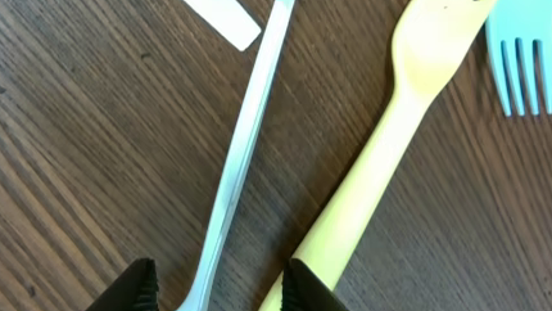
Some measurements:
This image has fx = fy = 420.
[request] Should the operator aim the camera further left or right to push the cream fork near 446,14 out of the frame sooner?
[reply] left
[request] To drag the cream fork near 446,14 away from the centre of the photo, which way should it be pulled, left or right?
[reply] right
[request] On which side should I place a label so it stays clear of the blue utensil near 523,21, left or right?
[reply] left
